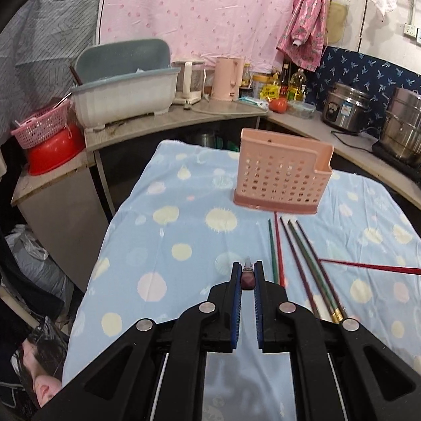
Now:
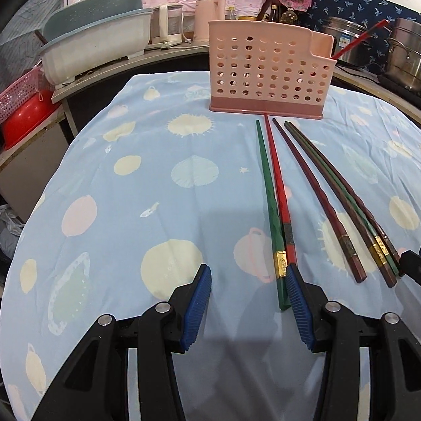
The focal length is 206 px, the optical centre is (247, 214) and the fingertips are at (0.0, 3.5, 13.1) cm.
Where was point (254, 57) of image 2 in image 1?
[272, 171]
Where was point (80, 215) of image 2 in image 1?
[153, 287]
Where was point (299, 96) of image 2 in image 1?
[301, 199]
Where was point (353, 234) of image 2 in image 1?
[321, 308]
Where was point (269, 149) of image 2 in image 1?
[276, 248]
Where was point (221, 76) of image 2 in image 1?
[246, 181]
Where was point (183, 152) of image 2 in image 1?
[220, 247]
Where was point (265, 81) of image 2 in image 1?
[278, 188]
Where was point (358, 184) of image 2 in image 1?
[332, 272]
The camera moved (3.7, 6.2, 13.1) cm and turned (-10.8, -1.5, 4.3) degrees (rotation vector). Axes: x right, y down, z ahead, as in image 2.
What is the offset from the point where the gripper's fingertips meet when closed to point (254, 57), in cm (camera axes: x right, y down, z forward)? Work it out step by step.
Same point in image 1: (272, 171)
Lens distortion: too large to triangulate
Estimated depth ≈ 21.9 cm
Right of the camera ≈ 1.0 cm
Down from the camera ≈ -21.3 cm
From the fingertips = (right, down, depth) - fingertips = (1.0, -21.3, 21.9) - (0.0, 3.5, 13.1) = (1.0, -24.8, 8.8) cm
Between the fingers? no
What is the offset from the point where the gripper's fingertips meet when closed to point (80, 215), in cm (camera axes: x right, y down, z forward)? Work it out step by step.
Same point in image 1: (153, 287)
Lens distortion: too large to triangulate
Estimated depth ≈ 14.9 cm
Right of the camera ≈ -16.0 cm
Down from the camera ≈ 0.1 cm
From the fingertips = (right, down, depth) - fingertips = (-16.0, 0.1, 14.9) - (0.0, 3.5, 13.1) = (-16.0, -3.4, 1.8) cm
Between the fingers? no
